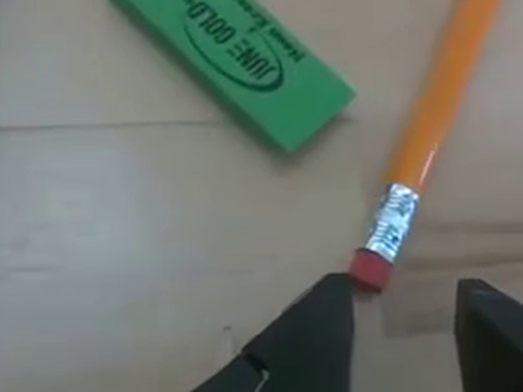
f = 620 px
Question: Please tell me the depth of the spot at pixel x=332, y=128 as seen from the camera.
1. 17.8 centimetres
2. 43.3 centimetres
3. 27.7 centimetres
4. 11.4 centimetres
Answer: 4

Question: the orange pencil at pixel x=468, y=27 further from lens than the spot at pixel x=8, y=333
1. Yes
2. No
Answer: 1

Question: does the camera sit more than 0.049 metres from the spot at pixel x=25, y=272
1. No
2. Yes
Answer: 2

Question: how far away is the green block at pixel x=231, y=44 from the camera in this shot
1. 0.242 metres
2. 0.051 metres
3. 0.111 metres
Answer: 3

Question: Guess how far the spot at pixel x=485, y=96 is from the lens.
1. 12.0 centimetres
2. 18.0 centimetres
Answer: 1

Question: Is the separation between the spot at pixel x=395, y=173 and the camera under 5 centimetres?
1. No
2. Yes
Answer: 1

